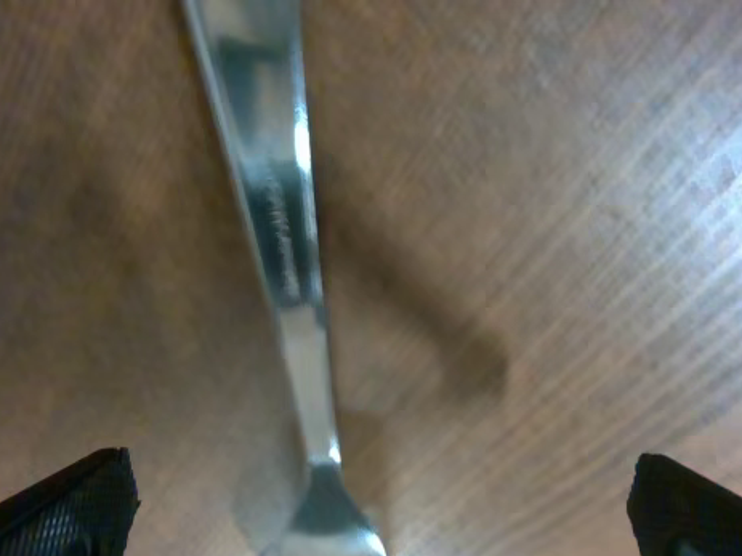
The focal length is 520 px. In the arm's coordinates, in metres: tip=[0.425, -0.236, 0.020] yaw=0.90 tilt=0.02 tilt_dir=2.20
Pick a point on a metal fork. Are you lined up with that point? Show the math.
Metal fork: pixel (245, 31)
Spot straight below the gripper: (377, 392)
Gap right in the picture ≈ -0.023 m
Gap up in the picture ≈ 0.074 m
Picture right, in the arm's axes = (cos(yaw), sin(yaw)) = (cos(0.90), sin(0.90)) = (0.622, 0.783)
Picture up, in the arm's axes = (-sin(yaw), cos(yaw)) = (-0.783, 0.622)
Move = gap right · picture right + gap up · picture up = -0.023 · (0.622, 0.783) + 0.074 · (-0.783, 0.622) = (-0.072, 0.028) m
Target = tip + move = (0.425, -0.236) + (-0.072, 0.028) = (0.353, -0.208) m
Length of the move = √((-0.072)² + 0.028²) = 0.077 m
Lined up (within 0.02 m)? 0.077 ≥ 0.02, so no
